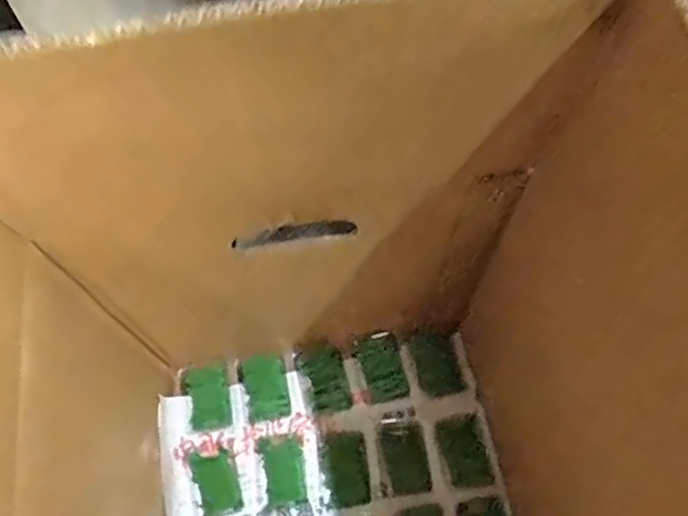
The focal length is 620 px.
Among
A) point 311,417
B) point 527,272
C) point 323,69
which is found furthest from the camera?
point 311,417

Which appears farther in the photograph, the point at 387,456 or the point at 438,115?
the point at 387,456

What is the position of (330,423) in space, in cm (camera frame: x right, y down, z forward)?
(-1.3, 15.9, 59.7)

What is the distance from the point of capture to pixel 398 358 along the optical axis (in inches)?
24.12

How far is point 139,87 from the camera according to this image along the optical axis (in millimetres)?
251

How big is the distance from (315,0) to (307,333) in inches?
17.11

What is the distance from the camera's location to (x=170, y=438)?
591 millimetres

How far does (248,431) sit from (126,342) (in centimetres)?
15.6

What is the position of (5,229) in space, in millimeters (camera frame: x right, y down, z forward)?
(-183, -15, 334)

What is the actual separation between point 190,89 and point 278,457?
41.6 centimetres

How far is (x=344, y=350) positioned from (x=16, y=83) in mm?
436

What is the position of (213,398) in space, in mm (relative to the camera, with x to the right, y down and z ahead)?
(-127, 137, 601)

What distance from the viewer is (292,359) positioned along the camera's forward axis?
2.034ft

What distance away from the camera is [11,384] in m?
0.32

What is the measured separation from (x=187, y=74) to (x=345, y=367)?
0.41 metres

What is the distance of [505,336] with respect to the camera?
58.4 centimetres

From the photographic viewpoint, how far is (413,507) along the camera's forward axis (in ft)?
1.86

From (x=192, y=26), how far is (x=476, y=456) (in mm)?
482

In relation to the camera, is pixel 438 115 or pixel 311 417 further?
pixel 311 417

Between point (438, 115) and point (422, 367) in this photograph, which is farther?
point (422, 367)

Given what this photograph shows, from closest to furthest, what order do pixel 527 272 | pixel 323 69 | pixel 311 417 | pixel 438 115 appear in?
pixel 323 69, pixel 438 115, pixel 527 272, pixel 311 417

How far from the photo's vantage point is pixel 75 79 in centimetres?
23.9

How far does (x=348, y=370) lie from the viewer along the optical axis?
61.5cm
